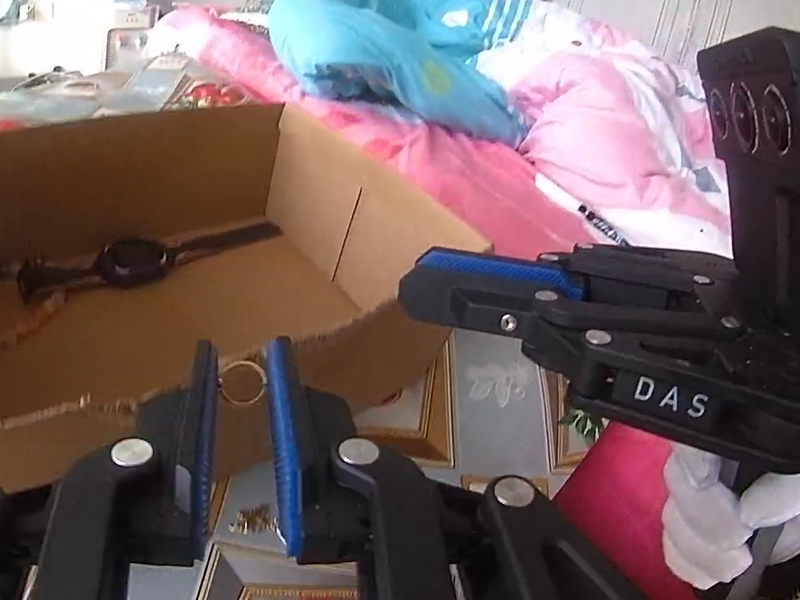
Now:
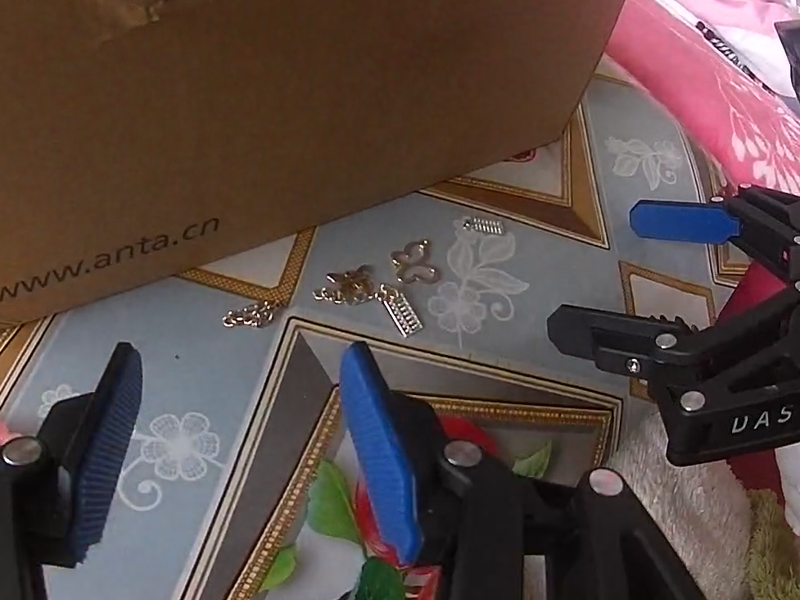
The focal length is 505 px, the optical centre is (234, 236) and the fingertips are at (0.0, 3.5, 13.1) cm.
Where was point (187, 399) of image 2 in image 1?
[152, 597]
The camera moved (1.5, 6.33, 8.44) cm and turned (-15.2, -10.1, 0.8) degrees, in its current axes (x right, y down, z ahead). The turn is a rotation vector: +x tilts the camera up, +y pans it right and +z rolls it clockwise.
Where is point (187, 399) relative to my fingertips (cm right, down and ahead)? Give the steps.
Same point in image 1: (152, 597)
Lens distortion: too large to triangulate
Estimated depth ≈ 14.5 cm
Right of the camera ≈ -1.4 cm
Down from the camera ≈ 4.9 cm
Offset = (right, down, depth) - fingertips = (-1.4, 4.9, 14.5) - (0.0, 3.5, 13.1) = (-1.4, 1.4, 1.4) cm
Between the fingers? maybe
